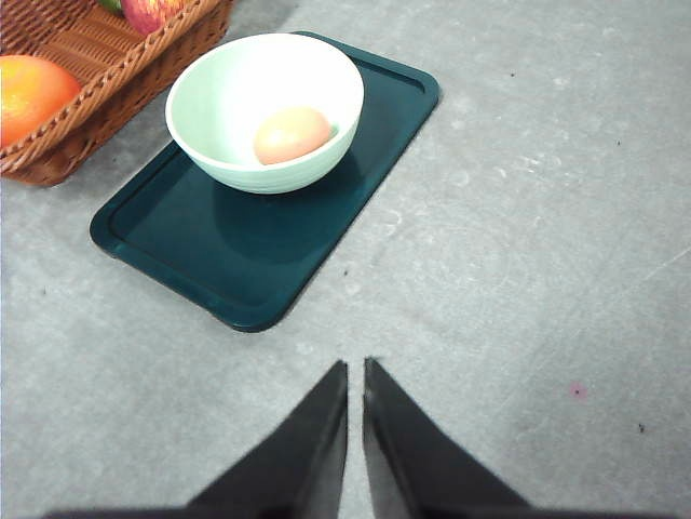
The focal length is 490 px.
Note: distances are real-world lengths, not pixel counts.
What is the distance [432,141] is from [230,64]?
0.542ft

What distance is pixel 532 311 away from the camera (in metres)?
0.31

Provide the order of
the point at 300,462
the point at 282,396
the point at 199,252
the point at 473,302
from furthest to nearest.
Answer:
1. the point at 199,252
2. the point at 473,302
3. the point at 282,396
4. the point at 300,462

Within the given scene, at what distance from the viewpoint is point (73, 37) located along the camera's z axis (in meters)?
0.46

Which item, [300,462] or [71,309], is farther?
[71,309]

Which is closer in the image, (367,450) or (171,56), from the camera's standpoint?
(367,450)

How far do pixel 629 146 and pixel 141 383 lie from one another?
386 millimetres

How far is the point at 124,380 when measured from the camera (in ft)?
0.98

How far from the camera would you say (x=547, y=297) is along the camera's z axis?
317mm

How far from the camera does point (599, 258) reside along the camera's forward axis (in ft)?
1.08

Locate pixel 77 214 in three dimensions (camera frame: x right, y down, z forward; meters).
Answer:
(-0.206, -0.032, 0.365)

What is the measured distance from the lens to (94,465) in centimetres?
27.5

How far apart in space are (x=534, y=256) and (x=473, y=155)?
0.320ft

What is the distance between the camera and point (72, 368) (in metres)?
0.30

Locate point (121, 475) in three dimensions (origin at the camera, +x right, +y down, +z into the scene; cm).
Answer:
(-12.9, 12.0, 27.2)

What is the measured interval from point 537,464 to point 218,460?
17.5 cm

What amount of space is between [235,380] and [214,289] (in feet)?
0.21

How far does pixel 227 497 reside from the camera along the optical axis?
6.9cm

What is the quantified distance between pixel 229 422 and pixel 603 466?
0.684ft

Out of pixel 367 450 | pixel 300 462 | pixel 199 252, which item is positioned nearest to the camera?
pixel 300 462

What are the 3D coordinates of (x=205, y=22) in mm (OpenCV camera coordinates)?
(-129, -203, 424)

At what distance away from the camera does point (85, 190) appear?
37.7cm

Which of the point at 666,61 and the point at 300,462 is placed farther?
the point at 666,61
